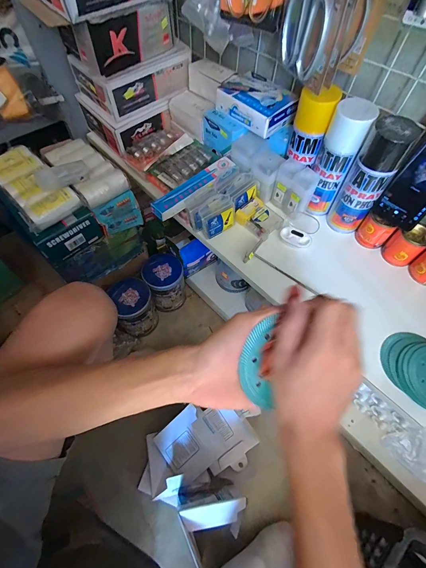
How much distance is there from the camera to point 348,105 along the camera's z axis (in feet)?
1.378

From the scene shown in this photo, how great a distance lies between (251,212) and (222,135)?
0.584 feet

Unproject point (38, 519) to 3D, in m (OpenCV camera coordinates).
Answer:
(-0.233, 0.313, 0.359)

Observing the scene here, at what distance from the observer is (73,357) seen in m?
0.305

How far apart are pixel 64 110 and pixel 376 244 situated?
77.4 cm

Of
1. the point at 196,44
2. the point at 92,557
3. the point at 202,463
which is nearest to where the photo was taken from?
the point at 92,557

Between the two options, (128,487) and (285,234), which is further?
(128,487)

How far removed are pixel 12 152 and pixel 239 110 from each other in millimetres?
467

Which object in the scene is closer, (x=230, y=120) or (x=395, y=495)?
(x=230, y=120)

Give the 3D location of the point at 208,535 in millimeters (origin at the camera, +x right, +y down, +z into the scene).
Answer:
(-9, 545, 583)

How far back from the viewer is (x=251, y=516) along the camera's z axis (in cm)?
59.9

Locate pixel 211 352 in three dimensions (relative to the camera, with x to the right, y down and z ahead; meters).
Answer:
(-0.001, 0.065, 0.258)

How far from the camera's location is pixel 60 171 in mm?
511

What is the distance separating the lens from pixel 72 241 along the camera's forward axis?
21.49 inches

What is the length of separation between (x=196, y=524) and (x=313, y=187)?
0.678m

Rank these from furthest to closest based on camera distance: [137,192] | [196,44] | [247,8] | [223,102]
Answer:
[137,192], [196,44], [223,102], [247,8]

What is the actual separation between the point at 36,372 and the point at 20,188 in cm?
40.1

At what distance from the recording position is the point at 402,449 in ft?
1.188

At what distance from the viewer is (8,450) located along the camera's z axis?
255 mm

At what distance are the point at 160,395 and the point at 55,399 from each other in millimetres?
95

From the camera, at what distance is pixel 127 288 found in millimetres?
728

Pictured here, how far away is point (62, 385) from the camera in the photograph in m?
0.254

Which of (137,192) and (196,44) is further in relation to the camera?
(137,192)
